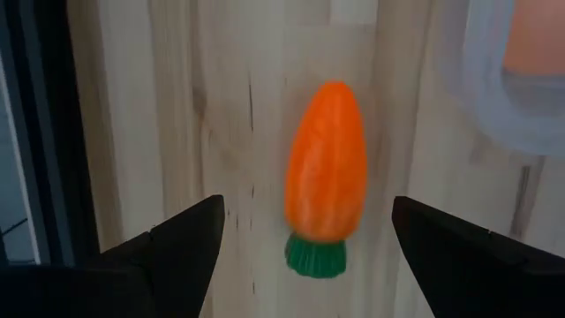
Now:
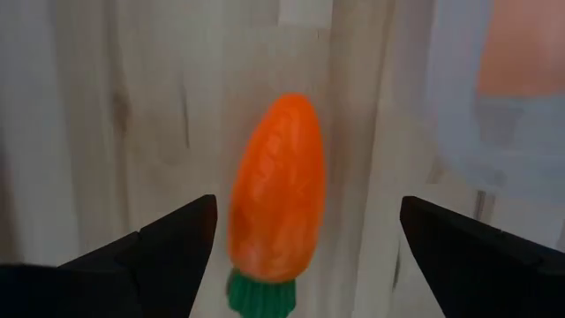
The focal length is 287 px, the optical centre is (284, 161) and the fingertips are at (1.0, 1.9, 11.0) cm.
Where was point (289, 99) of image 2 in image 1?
[332, 86]
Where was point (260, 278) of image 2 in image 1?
[313, 238]
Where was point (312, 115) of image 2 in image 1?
[353, 99]
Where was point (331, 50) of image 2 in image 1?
[376, 44]
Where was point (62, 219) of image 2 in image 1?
[152, 196]
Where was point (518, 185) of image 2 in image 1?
out of view
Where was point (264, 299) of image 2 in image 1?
[316, 257]
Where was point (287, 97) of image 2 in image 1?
[330, 84]
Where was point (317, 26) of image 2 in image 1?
[364, 23]
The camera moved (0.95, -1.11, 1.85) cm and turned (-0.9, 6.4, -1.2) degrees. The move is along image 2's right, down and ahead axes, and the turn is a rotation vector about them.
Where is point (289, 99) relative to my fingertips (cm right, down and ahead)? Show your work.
Match in image 1: (332, 86)
Lens distortion: small
With the camera's turn undone = (332, 86) rotated by (0.9, -6.4, 1.2) degrees = (301, 83)
Disparity in y = 83 - 99 = -16 px
Pixels from centre = 83 - 161 = -78 px
Depth = (focal length · move down - pixels from centre · move ahead) / disparity = (287 · (-1.11) - (-78) · 1.85) / (-16) = (-318.57 - (-144.3)) / (-16) = -174.27 / (-16) = 10.9 cm
Right of the camera = (x - centre x) · depth / focal length = (289 - 284) · 10.9 / 287 = 0.2 cm
Down from the camera = (y - centre y) · depth / focal length = (99 - 161) · 10.9 / 287 = -2.4 cm
Offset = (right, down, depth) - fingertips = (0.2, -2.4, 10.9) - (1.0, 1.9, 11.0) = (-0.8, -4.3, -0.1) cm
If I closed now, would that point be between the fingertips? no
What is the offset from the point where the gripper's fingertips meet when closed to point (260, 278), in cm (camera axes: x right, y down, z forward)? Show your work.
Match in image 1: (313, 238)
Lens distortion: small
With the camera's turn undone = (313, 238) rotated by (0.9, -6.4, 1.2) degrees = (279, 233)
Disparity in y = 233 - 278 = -45 px
Pixels from centre = 233 - 161 = 72 px
Depth = (focal length · move down - pixels from centre · move ahead) / disparity = (287 · (-1.11) - 72 · 1.85) / (-45) = (-318.57 - 133.2) / (-45) = -451.77 / (-45) = 10.0 cm
Right of the camera = (x - centre x) · depth / focal length = (260 - 284) · 10.0 / 287 = -0.8 cm
Down from the camera = (y - centre y) · depth / focal length = (278 - 161) · 10.0 / 287 = 4.1 cm
Offset = (right, down, depth) - fingertips = (-0.8, 4.1, 10.0) - (1.0, 1.9, 11.0) = (-1.8, 2.2, -1.0) cm
If I closed now, would that point be between the fingertips? maybe
